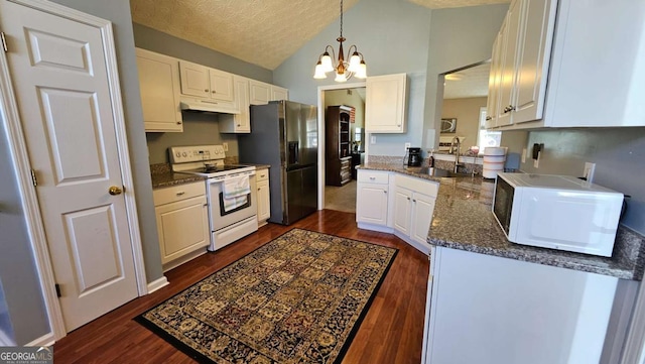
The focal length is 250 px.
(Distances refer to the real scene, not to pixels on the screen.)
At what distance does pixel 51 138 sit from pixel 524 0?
9.15 ft

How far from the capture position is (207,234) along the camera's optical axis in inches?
110

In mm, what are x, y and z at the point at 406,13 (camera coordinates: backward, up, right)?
(-3393, 2280, 1140)

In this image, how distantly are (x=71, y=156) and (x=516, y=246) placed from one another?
2.53 meters

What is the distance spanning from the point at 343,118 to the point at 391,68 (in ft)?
8.99

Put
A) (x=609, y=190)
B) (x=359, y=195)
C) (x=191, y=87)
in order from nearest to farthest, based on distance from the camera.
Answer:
(x=609, y=190)
(x=191, y=87)
(x=359, y=195)

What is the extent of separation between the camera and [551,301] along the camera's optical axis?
945 millimetres

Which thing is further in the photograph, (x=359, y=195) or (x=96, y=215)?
(x=359, y=195)

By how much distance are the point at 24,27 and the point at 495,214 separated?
2815mm

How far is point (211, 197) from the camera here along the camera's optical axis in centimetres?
280

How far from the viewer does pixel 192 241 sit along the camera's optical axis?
2.66 m

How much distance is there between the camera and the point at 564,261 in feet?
2.93

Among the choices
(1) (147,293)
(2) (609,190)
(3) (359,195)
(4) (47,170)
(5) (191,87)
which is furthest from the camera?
(3) (359,195)

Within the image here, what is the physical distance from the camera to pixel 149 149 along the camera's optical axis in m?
2.77

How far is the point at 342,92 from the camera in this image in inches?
257

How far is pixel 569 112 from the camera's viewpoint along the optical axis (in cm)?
88

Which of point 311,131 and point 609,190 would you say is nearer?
point 609,190

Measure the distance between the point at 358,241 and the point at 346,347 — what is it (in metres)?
1.60

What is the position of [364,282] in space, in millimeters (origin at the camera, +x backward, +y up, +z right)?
(-2256, -908, 377)

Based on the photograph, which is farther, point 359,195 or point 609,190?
point 359,195

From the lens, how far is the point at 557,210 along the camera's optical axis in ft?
3.04

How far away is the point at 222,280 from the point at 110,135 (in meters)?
1.46

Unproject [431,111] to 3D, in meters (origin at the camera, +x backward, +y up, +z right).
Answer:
(-3.40, 0.96, 1.49)
